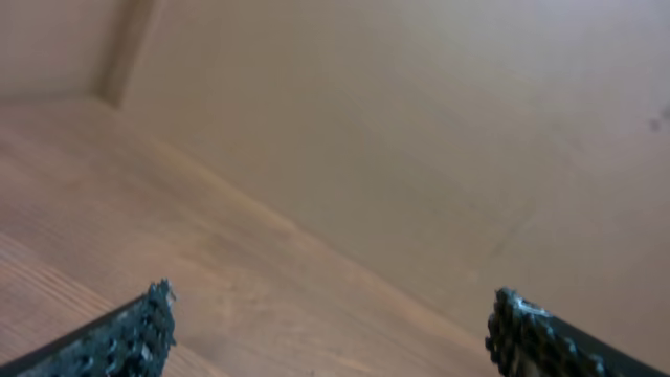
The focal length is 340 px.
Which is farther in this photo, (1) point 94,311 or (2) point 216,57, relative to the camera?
(2) point 216,57

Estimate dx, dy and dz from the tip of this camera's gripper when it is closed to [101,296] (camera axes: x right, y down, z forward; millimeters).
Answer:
(-258, 85, 276)

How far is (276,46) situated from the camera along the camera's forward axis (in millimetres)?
631

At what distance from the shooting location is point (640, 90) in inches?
22.42

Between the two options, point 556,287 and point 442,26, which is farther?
point 556,287

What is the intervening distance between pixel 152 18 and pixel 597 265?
39.06 inches

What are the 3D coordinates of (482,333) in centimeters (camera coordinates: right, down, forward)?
(32.0, 31.7, 74.1)

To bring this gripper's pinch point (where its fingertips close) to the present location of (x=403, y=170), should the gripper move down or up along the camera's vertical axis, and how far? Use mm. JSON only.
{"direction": "up", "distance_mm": 71}

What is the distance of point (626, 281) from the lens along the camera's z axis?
66.4 cm

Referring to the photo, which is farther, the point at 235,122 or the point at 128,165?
the point at 235,122

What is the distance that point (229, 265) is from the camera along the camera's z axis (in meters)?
0.518

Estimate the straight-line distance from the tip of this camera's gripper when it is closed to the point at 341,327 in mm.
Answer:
481

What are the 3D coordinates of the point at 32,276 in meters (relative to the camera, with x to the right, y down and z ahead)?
(-0.314, 0.091, 0.349)

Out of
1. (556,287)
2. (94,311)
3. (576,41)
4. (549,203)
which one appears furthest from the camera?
(556,287)

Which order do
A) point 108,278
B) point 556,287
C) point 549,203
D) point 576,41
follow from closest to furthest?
point 108,278 < point 576,41 < point 549,203 < point 556,287

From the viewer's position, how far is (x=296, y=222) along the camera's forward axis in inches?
28.51

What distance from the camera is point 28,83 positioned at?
57.5cm

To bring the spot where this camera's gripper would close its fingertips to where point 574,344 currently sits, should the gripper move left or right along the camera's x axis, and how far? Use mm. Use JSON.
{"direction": "right", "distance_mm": 48}

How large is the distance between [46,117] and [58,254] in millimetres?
320

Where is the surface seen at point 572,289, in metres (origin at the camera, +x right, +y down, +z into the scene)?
(0.480, 0.204, 0.684)

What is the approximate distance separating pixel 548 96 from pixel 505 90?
0.074 meters

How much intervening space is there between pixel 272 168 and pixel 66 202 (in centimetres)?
34.6

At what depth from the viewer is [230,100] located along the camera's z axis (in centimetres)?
67.3

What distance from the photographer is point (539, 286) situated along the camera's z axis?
692 millimetres

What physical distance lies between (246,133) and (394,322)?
1.517ft

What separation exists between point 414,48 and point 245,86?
1.062ft

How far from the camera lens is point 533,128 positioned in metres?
0.610
